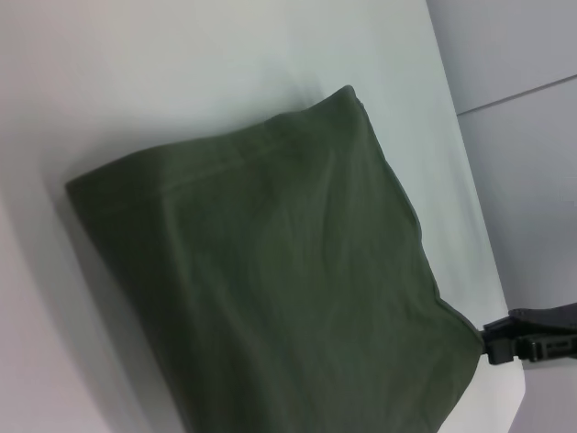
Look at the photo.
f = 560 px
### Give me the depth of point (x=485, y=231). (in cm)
~77.2 centimeters

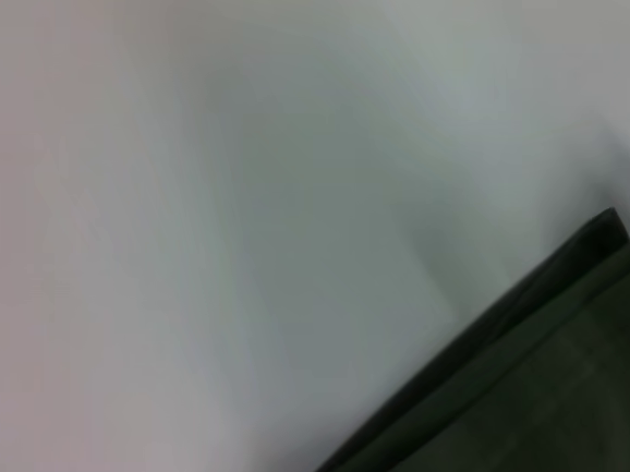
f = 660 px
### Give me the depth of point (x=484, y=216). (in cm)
~27.5 centimeters

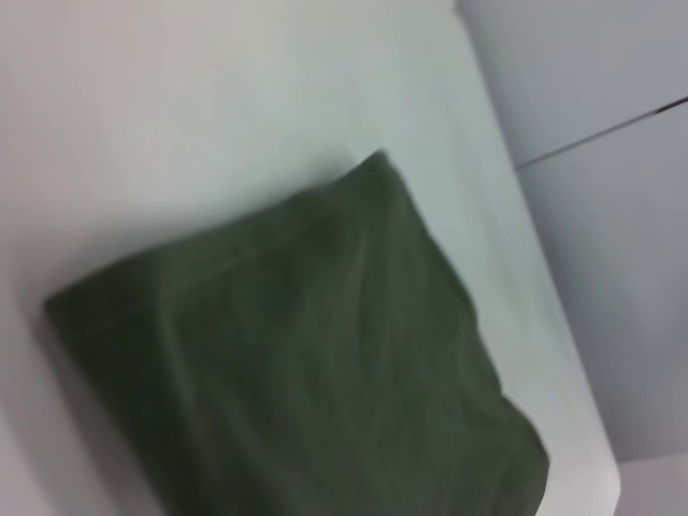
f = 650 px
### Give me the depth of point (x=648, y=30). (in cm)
~71.9 centimeters

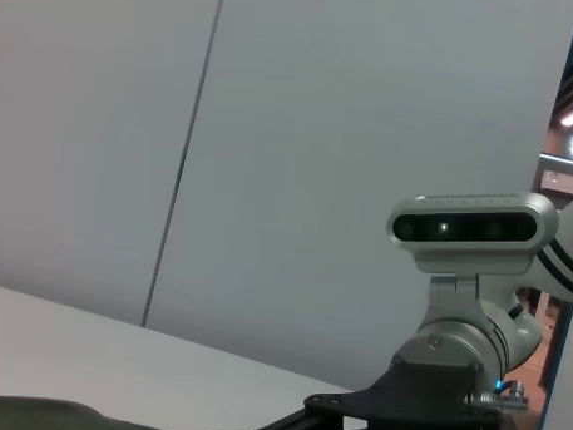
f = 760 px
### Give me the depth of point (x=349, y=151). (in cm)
~84.2 centimeters

